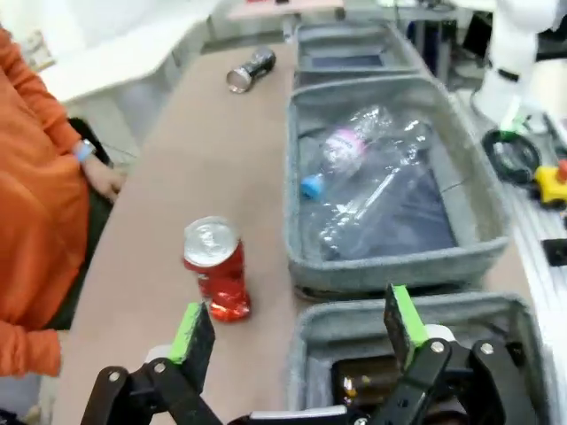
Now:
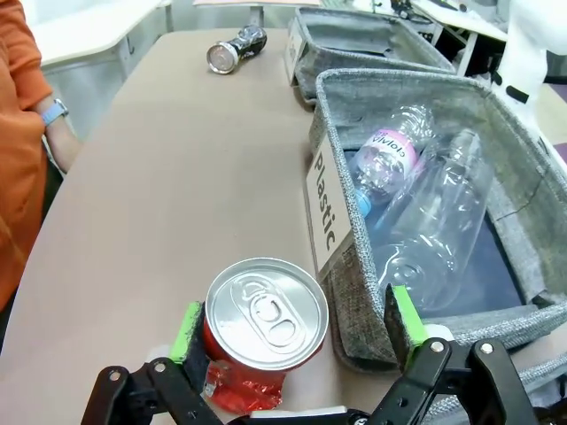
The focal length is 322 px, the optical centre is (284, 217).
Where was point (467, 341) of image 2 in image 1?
[342, 269]
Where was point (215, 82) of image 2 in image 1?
[233, 102]
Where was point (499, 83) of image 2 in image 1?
[490, 66]
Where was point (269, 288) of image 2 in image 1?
[215, 230]
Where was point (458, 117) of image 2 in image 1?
[418, 108]
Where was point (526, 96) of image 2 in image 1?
[516, 76]
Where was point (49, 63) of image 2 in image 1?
[102, 89]
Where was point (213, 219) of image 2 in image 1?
[223, 204]
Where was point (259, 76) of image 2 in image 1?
[268, 91]
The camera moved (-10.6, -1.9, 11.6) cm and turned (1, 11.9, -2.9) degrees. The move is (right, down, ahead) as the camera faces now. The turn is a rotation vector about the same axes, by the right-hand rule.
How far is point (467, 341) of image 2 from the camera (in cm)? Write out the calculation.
Match in image 1: (342, 269)
Lens distortion: too large to triangulate
Depth by eye ≈ 14.4 cm
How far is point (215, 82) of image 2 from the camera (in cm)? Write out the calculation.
Match in image 1: (233, 102)
Lens distortion: too large to triangulate
Depth by eye ≈ 48.0 cm
